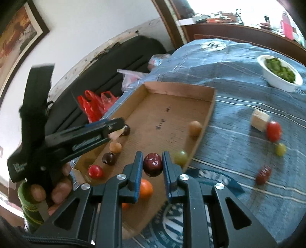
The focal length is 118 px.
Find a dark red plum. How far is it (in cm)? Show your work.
Pixel: (153, 165)
Edge pixels: (151, 152), (154, 177)
Size in the image = √((154 - 151)² + (177 - 152)²) = 25 px
Real size ≈ 2.3 cm
Depth = focal length · real size / size in the image = 118 · 2.3 / 25 = 10.9 cm
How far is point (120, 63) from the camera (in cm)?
96.2
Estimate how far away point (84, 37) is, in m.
0.82
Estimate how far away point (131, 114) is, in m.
0.30
